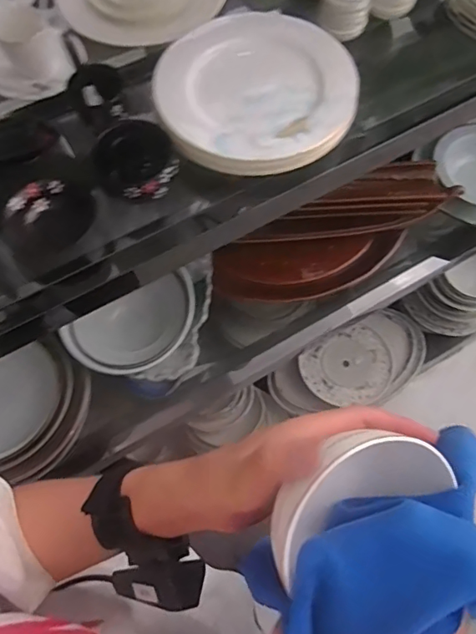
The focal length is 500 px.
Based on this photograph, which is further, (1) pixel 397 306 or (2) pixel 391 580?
(1) pixel 397 306

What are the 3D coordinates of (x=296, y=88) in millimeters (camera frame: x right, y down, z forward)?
(78, -305, 672)

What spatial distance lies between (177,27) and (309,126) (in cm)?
32.8

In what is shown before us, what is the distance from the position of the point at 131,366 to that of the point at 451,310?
2.828 ft

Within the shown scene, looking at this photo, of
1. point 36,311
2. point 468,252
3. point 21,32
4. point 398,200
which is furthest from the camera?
point 468,252

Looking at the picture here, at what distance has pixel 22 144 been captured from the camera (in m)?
0.67

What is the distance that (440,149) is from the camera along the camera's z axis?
3.368 feet

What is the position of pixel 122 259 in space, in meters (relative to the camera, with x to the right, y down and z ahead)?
(-0.144, -0.072, 0.625)

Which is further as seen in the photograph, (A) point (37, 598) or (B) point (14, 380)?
(B) point (14, 380)

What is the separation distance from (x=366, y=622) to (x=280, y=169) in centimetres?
52.7

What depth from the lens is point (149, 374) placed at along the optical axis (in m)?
0.86

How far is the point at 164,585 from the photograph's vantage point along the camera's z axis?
0.33m

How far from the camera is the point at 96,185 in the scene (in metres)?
0.63

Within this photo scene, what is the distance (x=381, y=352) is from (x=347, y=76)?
0.78 m

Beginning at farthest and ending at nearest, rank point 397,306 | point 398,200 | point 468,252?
1. point 397,306
2. point 468,252
3. point 398,200

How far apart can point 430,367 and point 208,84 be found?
1120 mm

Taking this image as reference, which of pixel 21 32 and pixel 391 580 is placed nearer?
pixel 391 580

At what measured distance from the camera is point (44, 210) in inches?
24.79

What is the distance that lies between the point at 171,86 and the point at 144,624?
0.62 meters

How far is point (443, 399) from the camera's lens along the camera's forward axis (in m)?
1.43

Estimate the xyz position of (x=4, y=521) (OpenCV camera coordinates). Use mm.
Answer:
(-168, 147, 358)

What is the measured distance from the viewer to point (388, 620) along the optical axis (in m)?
0.20

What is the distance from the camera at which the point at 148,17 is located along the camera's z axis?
0.80 metres
